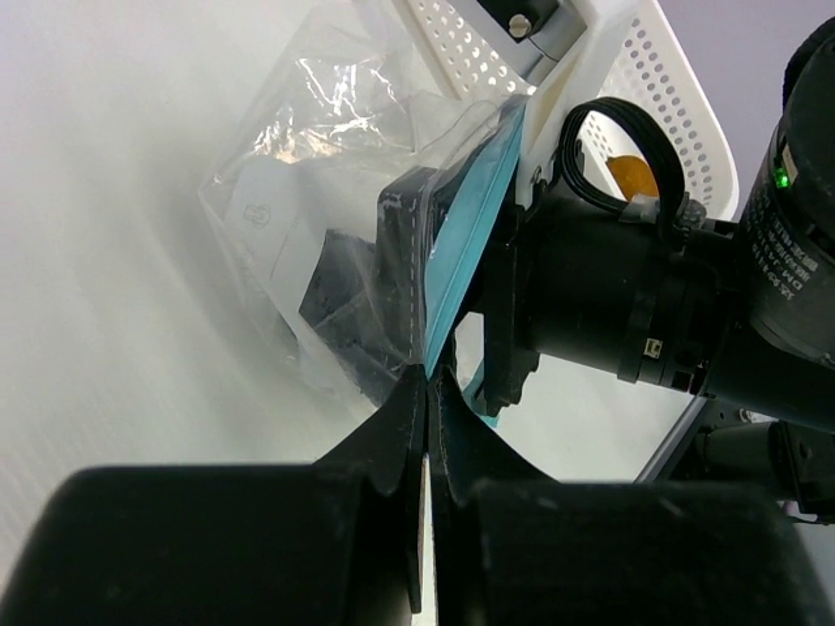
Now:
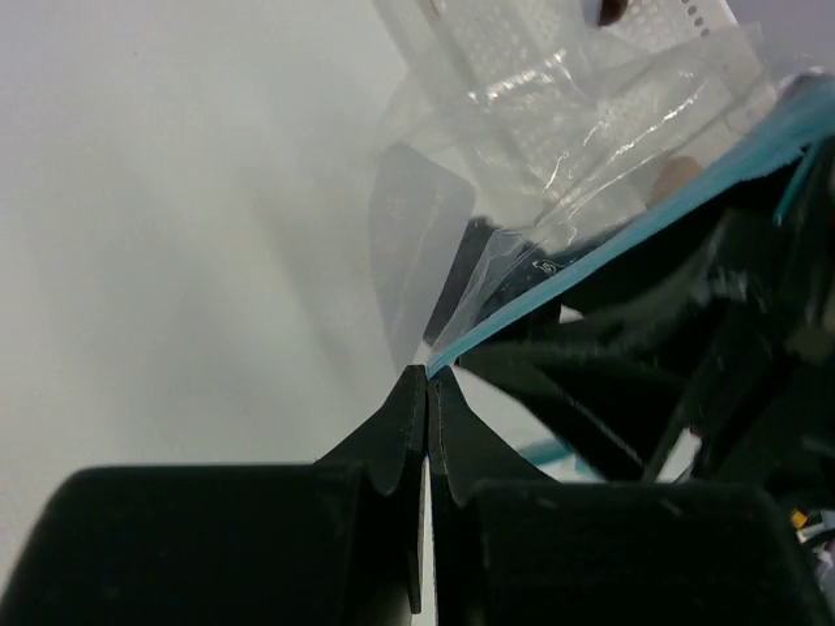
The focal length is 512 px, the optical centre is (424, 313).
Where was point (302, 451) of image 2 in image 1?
[254, 446]
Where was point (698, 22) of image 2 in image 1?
[640, 34]
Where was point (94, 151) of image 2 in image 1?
out of view
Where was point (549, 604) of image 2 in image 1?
on the gripper
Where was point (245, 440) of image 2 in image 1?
[184, 431]
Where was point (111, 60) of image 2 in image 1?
out of view
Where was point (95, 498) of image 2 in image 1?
on the gripper
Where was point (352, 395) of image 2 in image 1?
[314, 380]
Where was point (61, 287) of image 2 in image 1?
out of view
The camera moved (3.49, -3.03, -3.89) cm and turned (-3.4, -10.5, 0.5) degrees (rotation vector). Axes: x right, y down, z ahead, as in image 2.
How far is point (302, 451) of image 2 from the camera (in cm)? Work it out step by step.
Same point in image 1: (254, 446)
Lens distortion: small
Corrected for the turn = (254, 446) rotated by (3.4, 10.5, -0.5) degrees = (356, 410)
Disparity in x = 356 - 302 = 54 px
Pixels from centre = 356 - 424 = -68 px
Depth = (focal length · move right - pixels from centre · move ahead) / disparity = (512 · 3.49 - (-68) · (-3.89)) / 54 = (1786.88 - 264.52) / 54 = 1522.36 / 54 = 28.2 cm
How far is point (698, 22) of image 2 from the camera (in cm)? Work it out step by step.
Same point in image 1: (640, 34)
Lens distortion: small
Corrected for the turn = (640, 34) rotated by (3.4, 10.5, -0.5) degrees = (769, -42)
Disparity in x = 769 - 698 = 71 px
Pixels from centre = 769 - 424 = 345 px
Depth = (focal length · move right - pixels from centre · move ahead) / disparity = (512 · 3.49 - 345 · (-3.89)) / 71 = (1786.88 - (-1342.05)) / 71 = 3128.93 / 71 = 44.1 cm
